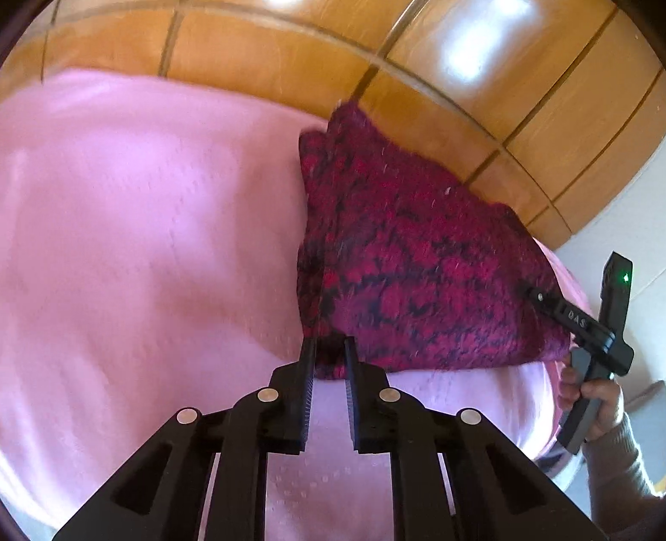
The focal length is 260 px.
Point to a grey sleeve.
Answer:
[621, 461]

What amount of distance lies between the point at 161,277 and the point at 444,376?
8.14 inches

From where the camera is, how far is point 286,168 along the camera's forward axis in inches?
9.89

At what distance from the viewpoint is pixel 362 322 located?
0.12 m

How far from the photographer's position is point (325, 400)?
0.14 m

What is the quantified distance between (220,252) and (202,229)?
23mm

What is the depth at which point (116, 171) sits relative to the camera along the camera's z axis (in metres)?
0.15

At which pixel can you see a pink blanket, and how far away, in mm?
[138, 230], 142 mm

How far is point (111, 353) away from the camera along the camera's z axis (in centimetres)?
9.8

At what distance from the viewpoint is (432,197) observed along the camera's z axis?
0.19 metres

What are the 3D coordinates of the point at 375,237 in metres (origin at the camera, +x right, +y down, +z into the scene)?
(0.023, -0.018, 0.143)

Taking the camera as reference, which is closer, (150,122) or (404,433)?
(404,433)

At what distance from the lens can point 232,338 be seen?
5.38 inches

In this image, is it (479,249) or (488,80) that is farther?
(488,80)

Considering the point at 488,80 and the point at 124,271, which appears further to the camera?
the point at 488,80

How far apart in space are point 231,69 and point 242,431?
0.50 m

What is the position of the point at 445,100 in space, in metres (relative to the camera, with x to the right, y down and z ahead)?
(0.230, -0.350, 0.423)

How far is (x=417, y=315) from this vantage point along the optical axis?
0.14 m

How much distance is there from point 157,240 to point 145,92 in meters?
0.30
